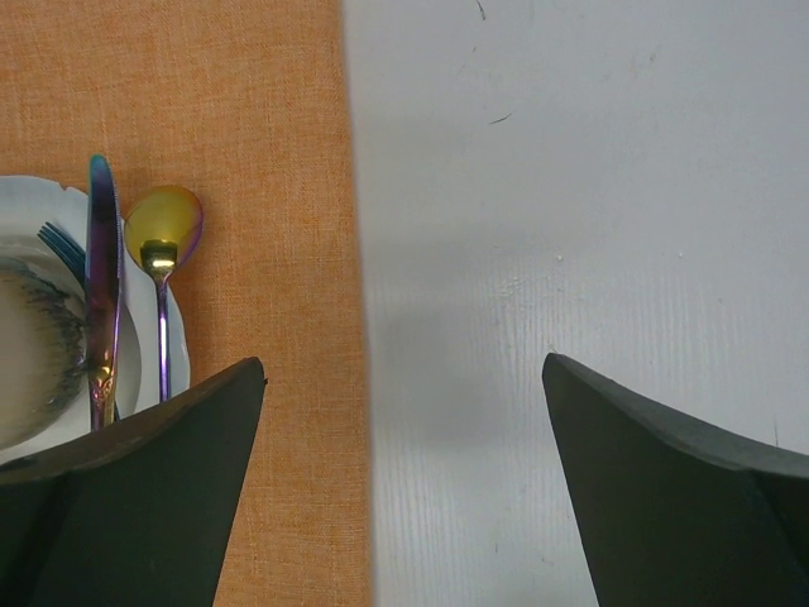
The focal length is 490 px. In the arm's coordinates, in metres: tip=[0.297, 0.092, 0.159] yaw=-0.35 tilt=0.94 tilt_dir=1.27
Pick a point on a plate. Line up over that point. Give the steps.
Plate: pixel (32, 201)
Spot straight below the gripper: (421, 352)
Error right in the picture ≈ -0.210 m
Error up in the picture ≈ 0.083 m
Picture right, in the arm's axes = (cos(yaw), sin(yaw)) = (cos(-0.35), sin(-0.35)) = (0.939, -0.343)
Picture up, in the arm's axes = (-sin(yaw), cos(yaw)) = (0.343, 0.939)
Move = error right × picture right + error up × picture up = -0.210 × (0.939, -0.343) + 0.083 × (0.343, 0.939) = (-0.169, 0.150) m
New position = tip + move = (0.297, 0.092) + (-0.169, 0.150) = (0.128, 0.242) m
Distance to move = √((-0.169)² + 0.150²) = 0.226 m
Lined up already (within 0.02 m)? 0.226 ≥ 0.02, so no
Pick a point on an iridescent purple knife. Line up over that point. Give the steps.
Iridescent purple knife: pixel (105, 247)
Spot straight below the gripper: (421, 352)
Error right in the picture ≈ -0.163 m
Error up in the picture ≈ 0.056 m
Picture right, in the arm's axes = (cos(yaw), sin(yaw)) = (cos(-0.35), sin(-0.35)) = (0.939, -0.343)
Picture up, in the arm's axes = (-sin(yaw), cos(yaw)) = (0.343, 0.939)
Move = error right × picture right + error up × picture up = -0.163 × (0.939, -0.343) + 0.056 × (0.343, 0.939) = (-0.134, 0.108) m
New position = tip + move = (0.297, 0.092) + (-0.134, 0.108) = (0.163, 0.200) m
Distance to move = √((-0.134)² + 0.108²) = 0.172 m
Lined up already (within 0.02 m)? 0.172 ≥ 0.02, so no
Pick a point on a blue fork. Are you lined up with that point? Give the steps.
Blue fork: pixel (52, 234)
Spot straight below the gripper: (421, 352)
Error right in the picture ≈ -0.200 m
Error up in the picture ≈ 0.066 m
Picture right, in the arm's axes = (cos(yaw), sin(yaw)) = (cos(-0.35), sin(-0.35)) = (0.939, -0.343)
Picture up, in the arm's axes = (-sin(yaw), cos(yaw)) = (0.343, 0.939)
Move = error right × picture right + error up × picture up = -0.200 × (0.939, -0.343) + 0.066 × (0.343, 0.939) = (-0.165, 0.131) m
New position = tip + move = (0.297, 0.092) + (-0.165, 0.131) = (0.132, 0.223) m
Distance to move = √((-0.165)² + 0.131²) = 0.211 m
Lined up (within 0.02 m)? 0.211 ≥ 0.02, so no
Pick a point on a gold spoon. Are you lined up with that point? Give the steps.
Gold spoon: pixel (164, 221)
Spot straight below the gripper: (421, 352)
Error right in the picture ≈ -0.133 m
Error up in the picture ≈ 0.070 m
Picture right, in the arm's axes = (cos(yaw), sin(yaw)) = (cos(-0.35), sin(-0.35)) = (0.939, -0.343)
Picture up, in the arm's axes = (-sin(yaw), cos(yaw)) = (0.343, 0.939)
Move = error right × picture right + error up × picture up = -0.133 × (0.939, -0.343) + 0.070 × (0.343, 0.939) = (-0.101, 0.111) m
New position = tip + move = (0.297, 0.092) + (-0.101, 0.111) = (0.196, 0.203) m
Distance to move = √((-0.101)² + 0.111²) = 0.150 m
Lined up (within 0.02 m)? 0.150 ≥ 0.02, so no
